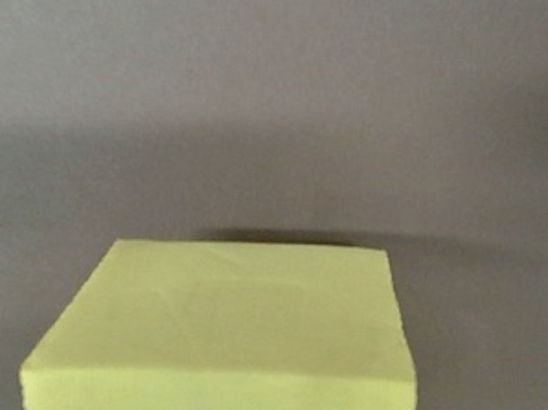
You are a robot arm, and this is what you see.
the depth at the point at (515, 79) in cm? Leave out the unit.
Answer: 17.4
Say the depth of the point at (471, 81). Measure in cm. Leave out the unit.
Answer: 17.5
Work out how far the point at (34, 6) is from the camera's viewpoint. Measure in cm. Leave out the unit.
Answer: 18.0
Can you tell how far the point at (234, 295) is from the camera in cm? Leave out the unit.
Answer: 14.1
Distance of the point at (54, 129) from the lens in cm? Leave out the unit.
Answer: 18.9
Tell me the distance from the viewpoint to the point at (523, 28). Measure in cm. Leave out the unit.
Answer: 17.0
